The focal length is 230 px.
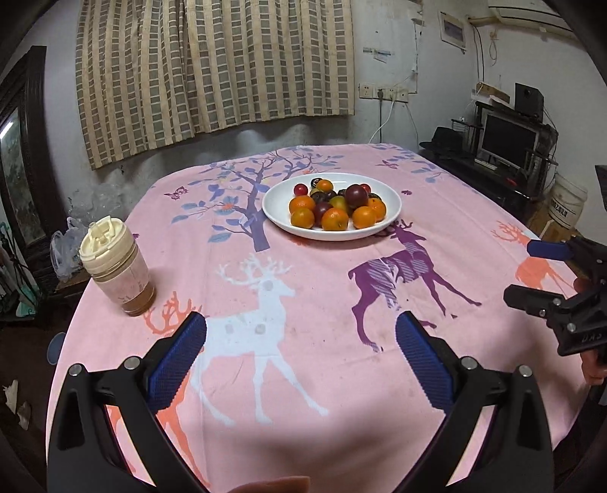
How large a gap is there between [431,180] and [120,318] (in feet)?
2.331

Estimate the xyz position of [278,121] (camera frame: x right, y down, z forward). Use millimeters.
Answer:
(-112, -653, 1056)

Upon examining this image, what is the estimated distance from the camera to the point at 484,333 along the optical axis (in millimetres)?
200

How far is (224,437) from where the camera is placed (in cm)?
14.8

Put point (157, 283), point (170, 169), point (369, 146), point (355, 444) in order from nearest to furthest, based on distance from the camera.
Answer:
point (355, 444), point (157, 283), point (369, 146), point (170, 169)

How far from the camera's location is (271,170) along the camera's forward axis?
2.003 ft

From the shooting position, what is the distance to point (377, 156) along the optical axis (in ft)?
2.302

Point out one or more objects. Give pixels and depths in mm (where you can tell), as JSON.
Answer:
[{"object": "plastic jar", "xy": [118, 271], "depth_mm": 213}, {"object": "white plate", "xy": [281, 197], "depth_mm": 459}, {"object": "monitor", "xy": [507, 140]}]

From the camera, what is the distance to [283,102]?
0.955 meters

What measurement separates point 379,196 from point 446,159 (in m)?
1.053

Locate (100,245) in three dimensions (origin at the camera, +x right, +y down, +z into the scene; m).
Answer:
(-0.235, -0.005, 0.200)

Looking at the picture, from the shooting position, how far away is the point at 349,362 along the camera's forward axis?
20.6 centimetres

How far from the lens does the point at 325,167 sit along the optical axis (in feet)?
2.025

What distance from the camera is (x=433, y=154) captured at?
120.2cm

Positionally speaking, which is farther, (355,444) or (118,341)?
(118,341)

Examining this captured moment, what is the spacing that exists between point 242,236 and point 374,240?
0.707 feet

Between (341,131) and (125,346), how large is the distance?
130.0 centimetres

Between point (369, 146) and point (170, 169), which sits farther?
point (170, 169)
